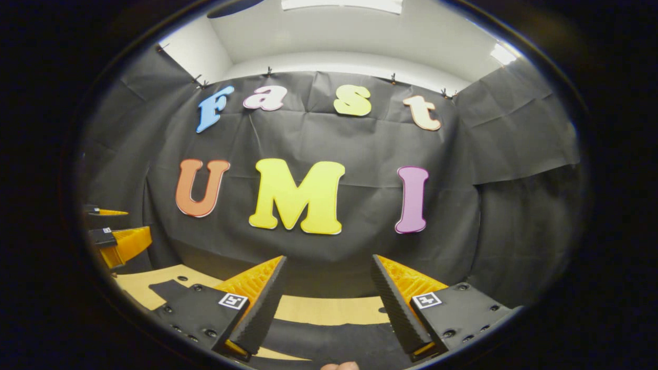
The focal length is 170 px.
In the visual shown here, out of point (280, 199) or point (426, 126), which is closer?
point (280, 199)

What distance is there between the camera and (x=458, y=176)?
0.742 meters

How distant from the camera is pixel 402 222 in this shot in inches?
26.24

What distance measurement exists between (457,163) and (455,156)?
4.7cm

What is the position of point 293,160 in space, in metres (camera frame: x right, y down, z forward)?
(-0.153, -0.120, 0.711)

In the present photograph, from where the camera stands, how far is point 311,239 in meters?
0.620

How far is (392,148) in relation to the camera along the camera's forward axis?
0.774m

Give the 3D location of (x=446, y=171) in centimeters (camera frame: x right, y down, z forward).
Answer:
(63.7, -9.1, 75.6)

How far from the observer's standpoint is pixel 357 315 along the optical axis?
43.6 cm

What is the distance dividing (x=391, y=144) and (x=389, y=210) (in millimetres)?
370

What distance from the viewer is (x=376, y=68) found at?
1.153 m

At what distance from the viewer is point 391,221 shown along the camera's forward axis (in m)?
0.663

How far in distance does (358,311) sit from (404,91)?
1.458 meters

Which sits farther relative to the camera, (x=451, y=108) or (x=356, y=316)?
(x=451, y=108)

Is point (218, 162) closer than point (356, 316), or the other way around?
point (356, 316)

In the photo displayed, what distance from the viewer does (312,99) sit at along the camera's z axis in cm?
85.2

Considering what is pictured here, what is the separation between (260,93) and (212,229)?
2.905 feet

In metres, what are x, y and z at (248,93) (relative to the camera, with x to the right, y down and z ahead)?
(-0.493, -0.648, 0.807)

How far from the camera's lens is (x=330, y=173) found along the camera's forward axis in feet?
2.279

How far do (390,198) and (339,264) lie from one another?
375mm

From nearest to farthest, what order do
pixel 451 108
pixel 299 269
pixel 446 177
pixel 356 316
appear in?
pixel 356 316 < pixel 299 269 < pixel 446 177 < pixel 451 108

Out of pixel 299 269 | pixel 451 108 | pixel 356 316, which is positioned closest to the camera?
pixel 356 316

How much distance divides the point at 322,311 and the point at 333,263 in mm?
233
